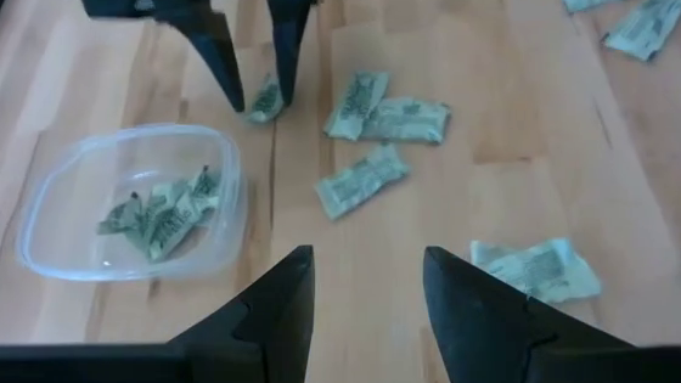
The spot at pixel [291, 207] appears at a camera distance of 10.1 inches.
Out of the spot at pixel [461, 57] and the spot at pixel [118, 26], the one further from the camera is the spot at pixel [118, 26].
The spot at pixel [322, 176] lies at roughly 10.3 inches from the camera.
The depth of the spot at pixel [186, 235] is 10.4 inches.
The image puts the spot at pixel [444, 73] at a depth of 10.8 inches.
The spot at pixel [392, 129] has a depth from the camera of 10.2 inches.
